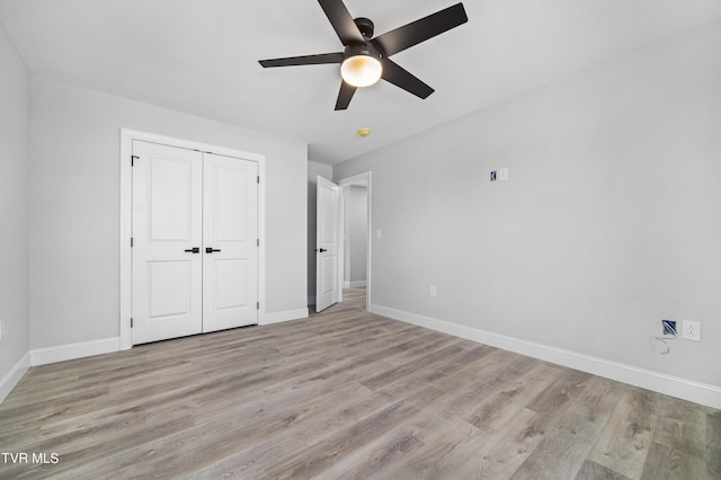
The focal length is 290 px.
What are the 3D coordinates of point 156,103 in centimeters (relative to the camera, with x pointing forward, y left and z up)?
(308, 218, 146)

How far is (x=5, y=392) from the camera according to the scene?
6.60 ft

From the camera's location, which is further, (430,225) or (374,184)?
(374,184)

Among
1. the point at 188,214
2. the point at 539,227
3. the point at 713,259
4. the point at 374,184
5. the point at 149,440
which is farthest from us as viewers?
the point at 374,184

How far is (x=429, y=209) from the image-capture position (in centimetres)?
382

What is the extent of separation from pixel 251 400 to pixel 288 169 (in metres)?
3.04

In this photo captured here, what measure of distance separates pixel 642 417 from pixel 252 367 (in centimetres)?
281

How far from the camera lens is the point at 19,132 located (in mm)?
2348

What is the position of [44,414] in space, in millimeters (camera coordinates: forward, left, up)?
(1822, 1993, -1098)

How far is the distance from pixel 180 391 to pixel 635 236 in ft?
12.0

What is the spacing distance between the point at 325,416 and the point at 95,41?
3129 millimetres

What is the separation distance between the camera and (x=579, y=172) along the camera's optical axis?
254 centimetres

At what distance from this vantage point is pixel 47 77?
2609mm

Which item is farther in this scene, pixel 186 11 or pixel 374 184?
pixel 374 184

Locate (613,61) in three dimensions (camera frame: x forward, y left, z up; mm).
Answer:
(2365, -2070, 1461)

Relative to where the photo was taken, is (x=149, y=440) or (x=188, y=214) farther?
(x=188, y=214)

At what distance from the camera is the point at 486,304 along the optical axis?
3182 mm

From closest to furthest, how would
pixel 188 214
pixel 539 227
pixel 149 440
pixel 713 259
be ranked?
pixel 149 440 → pixel 713 259 → pixel 539 227 → pixel 188 214

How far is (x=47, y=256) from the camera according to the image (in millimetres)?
2633

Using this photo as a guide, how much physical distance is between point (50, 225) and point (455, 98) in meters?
4.07

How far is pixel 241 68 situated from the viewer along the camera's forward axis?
246 centimetres

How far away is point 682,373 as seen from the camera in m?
2.04

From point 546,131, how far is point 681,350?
6.60ft
